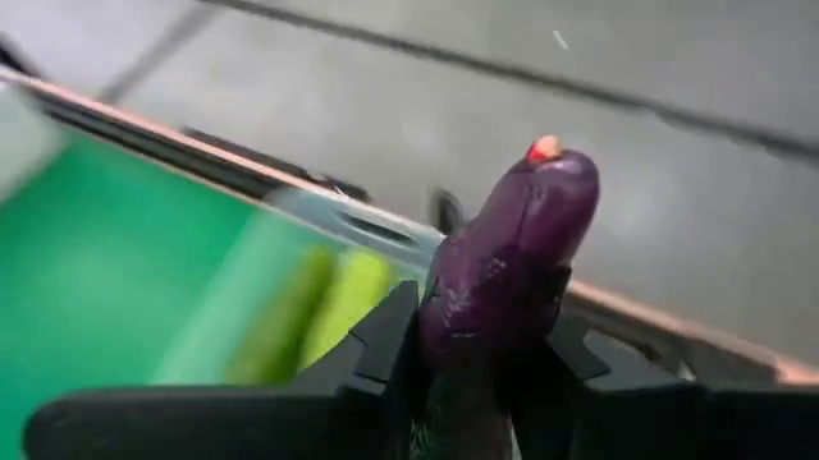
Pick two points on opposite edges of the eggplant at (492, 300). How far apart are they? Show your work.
Physical size ≈ 2.4 cm
Endpoints: (428, 278), (555, 322)
Apparent size = √((555 − 428)² + (322 − 278)²) = 134 px
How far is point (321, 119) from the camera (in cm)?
153.1
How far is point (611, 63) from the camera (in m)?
1.637
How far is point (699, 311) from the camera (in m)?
1.110
